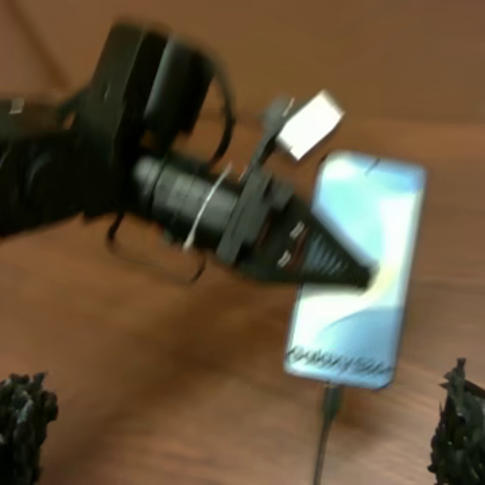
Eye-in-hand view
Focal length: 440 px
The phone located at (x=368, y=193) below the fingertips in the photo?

no

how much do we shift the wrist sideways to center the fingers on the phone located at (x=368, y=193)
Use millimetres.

right 86 millimetres

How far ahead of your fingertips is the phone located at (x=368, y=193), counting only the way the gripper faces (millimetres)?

229 millimetres

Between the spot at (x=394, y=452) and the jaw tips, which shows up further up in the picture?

the jaw tips

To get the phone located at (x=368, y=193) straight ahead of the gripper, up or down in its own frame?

down

